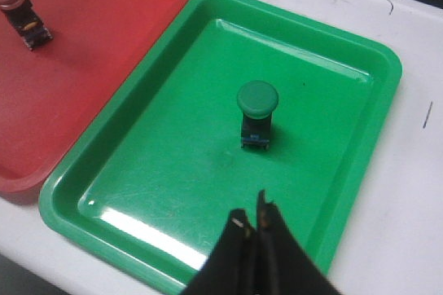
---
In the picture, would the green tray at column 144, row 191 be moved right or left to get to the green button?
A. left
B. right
B
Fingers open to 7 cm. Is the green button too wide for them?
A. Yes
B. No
B
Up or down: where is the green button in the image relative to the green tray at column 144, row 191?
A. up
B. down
A
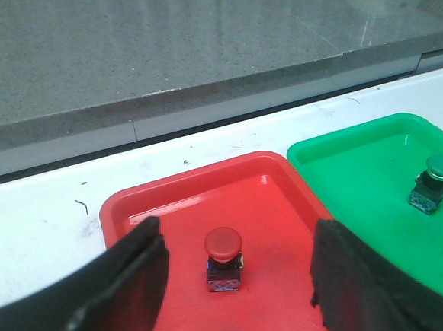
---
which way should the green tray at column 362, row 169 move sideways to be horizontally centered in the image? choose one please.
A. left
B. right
A
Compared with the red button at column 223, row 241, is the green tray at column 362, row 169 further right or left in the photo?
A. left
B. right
B
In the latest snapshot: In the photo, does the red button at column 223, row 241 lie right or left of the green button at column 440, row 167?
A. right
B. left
B
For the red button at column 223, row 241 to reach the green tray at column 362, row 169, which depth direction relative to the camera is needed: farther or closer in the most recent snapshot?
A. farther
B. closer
A
